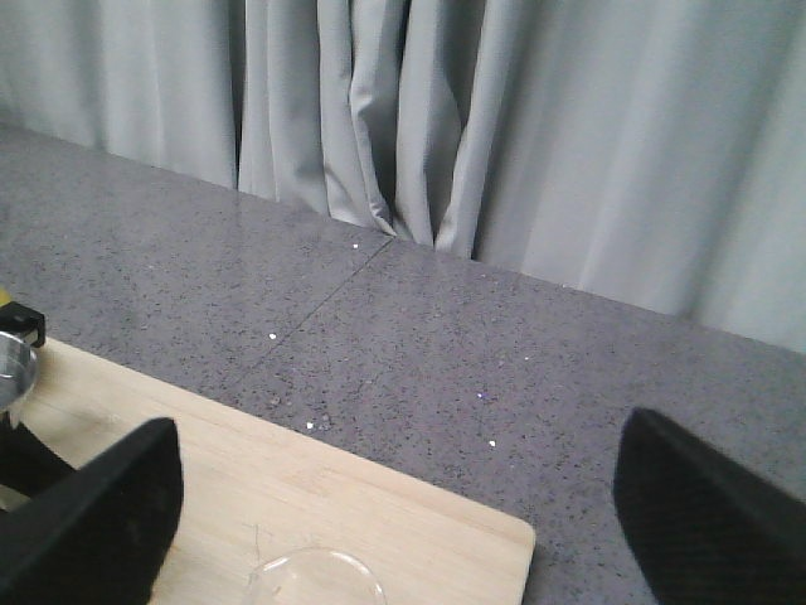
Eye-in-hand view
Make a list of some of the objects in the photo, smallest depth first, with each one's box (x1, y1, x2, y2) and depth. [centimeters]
- metal cup: [0, 331, 38, 427]; 26.2 cm
- clear glass: [242, 548, 385, 605]; 28.4 cm
- light wooden board: [23, 339, 535, 605]; 32.5 cm
- gray curtain: [0, 0, 806, 352]; 53.8 cm

